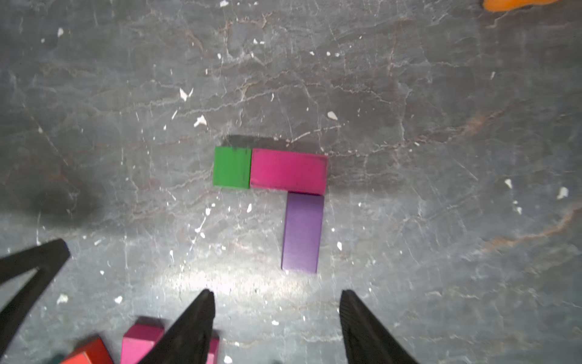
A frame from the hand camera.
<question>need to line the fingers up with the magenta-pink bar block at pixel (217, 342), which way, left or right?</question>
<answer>left</answer>
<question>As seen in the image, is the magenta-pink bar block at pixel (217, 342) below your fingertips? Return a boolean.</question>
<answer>True</answer>
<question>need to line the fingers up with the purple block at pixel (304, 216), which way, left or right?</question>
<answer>right</answer>
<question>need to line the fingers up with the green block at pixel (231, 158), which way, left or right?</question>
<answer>left</answer>
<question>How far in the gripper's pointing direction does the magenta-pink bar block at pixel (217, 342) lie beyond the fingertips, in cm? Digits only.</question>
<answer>4.2</answer>
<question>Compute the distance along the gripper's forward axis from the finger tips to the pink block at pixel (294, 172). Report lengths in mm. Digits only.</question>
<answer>84</answer>
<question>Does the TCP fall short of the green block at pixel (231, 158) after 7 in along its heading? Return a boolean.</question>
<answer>False</answer>
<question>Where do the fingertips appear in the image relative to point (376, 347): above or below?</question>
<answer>Above</answer>
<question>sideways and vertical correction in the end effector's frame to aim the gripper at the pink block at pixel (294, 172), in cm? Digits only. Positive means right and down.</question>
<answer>[0.9, -2.3]</answer>
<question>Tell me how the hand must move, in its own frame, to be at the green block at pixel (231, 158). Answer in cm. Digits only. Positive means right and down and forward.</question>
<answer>[-4.0, -3.2, 8.7]</answer>
